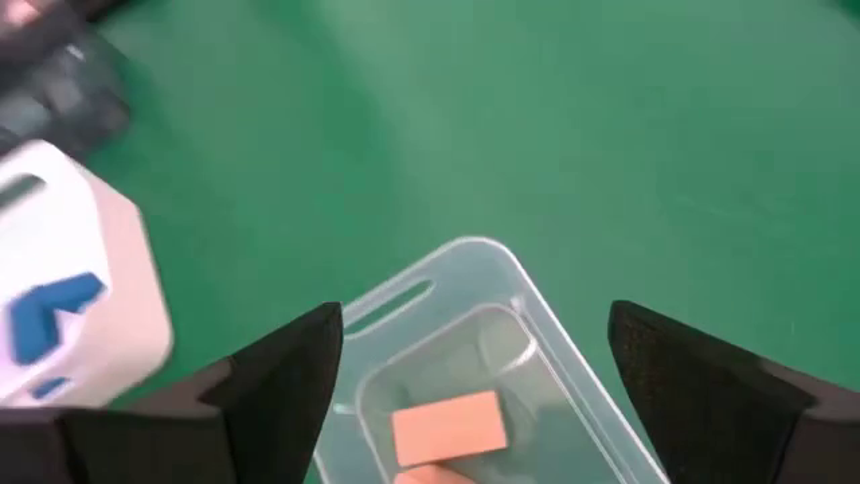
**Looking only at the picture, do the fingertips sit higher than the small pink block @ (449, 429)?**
Yes

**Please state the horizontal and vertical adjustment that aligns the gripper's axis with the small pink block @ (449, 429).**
0.1 inches left; 4.9 inches down

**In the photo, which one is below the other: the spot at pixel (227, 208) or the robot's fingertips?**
The robot's fingertips

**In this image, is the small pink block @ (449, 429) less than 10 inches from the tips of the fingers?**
Yes

